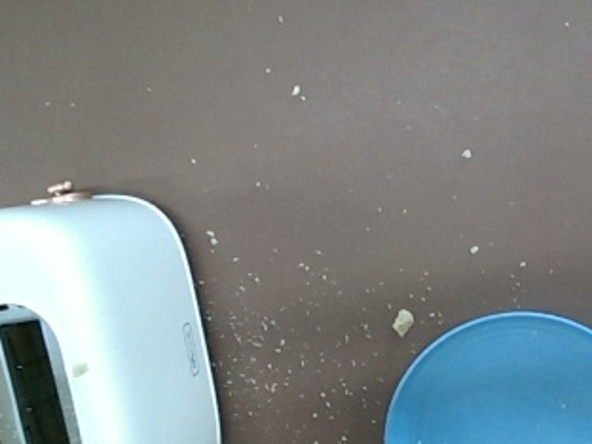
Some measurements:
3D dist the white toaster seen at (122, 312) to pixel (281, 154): 17.3 cm
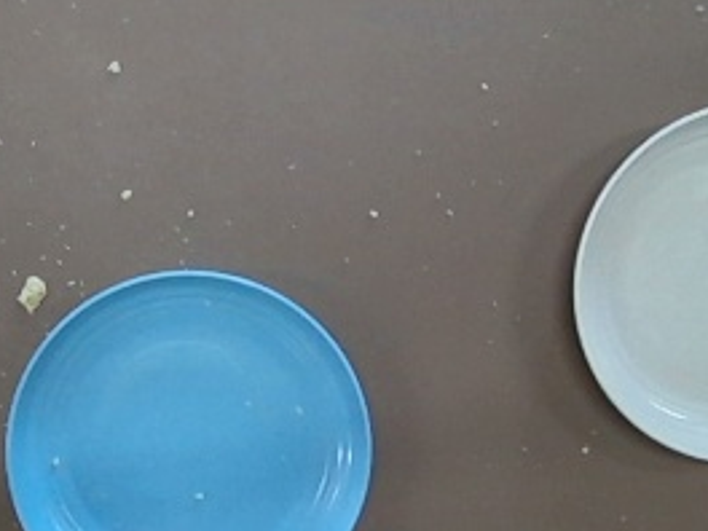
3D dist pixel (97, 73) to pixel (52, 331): 14.3 cm
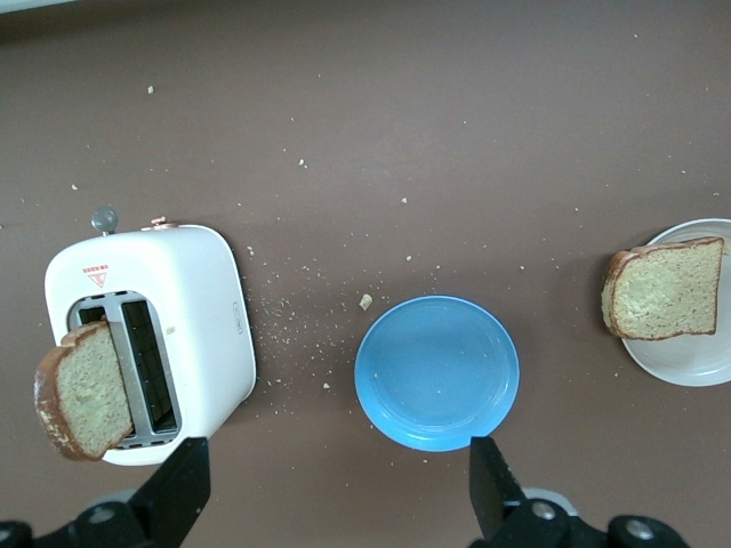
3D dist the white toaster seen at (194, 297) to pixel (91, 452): 15.2 cm
